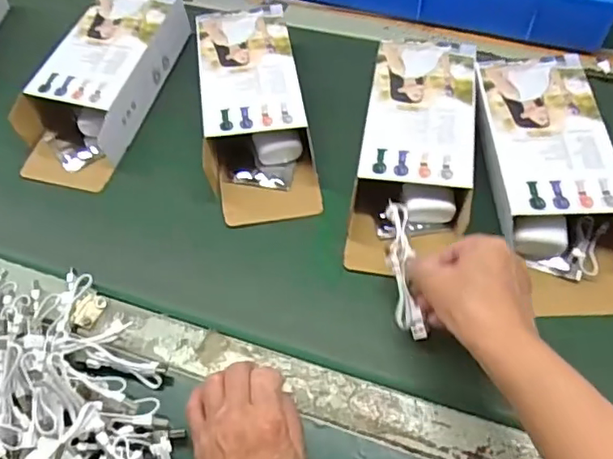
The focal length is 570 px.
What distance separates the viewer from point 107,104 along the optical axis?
0.56 meters

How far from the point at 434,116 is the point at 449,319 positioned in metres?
0.23

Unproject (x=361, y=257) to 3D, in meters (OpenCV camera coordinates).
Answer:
(0.048, 0.024, 0.500)

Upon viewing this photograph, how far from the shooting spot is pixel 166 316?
1.578 feet

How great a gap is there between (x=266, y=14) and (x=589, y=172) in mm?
369

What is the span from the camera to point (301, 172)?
22.12 inches

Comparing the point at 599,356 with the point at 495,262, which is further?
the point at 599,356

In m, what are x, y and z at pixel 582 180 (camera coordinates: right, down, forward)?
(0.228, -0.040, 0.478)

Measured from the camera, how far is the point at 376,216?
527 millimetres

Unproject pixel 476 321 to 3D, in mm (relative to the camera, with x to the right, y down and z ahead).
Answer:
(105, 57, 354)

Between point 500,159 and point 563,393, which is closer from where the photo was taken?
point 563,393

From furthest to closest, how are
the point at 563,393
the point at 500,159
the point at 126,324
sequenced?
the point at 500,159 > the point at 126,324 > the point at 563,393

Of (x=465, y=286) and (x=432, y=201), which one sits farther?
(x=432, y=201)

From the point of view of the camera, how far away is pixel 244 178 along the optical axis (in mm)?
563

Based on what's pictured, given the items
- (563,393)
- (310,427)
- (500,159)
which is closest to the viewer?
(563,393)

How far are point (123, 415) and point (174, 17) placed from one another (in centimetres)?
43.9

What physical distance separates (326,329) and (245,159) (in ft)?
0.67

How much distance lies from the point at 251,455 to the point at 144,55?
17.12 inches

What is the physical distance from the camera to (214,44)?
0.60 meters

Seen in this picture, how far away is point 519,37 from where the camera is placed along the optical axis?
634mm

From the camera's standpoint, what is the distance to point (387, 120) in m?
0.53

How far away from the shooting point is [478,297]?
36.1 cm

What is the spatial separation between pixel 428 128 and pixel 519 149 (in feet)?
0.26
